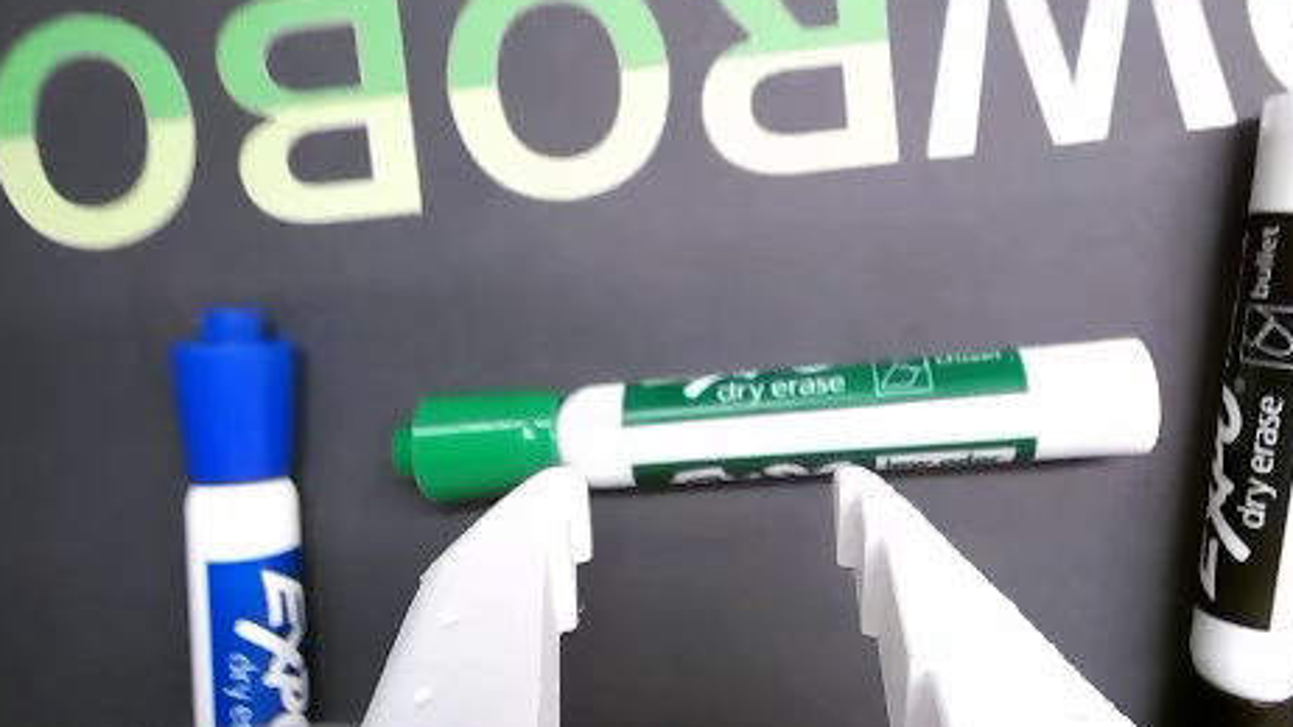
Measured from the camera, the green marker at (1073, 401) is 14 centimetres away.
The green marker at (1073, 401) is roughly 2 centimetres across.
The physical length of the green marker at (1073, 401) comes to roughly 16 centimetres.
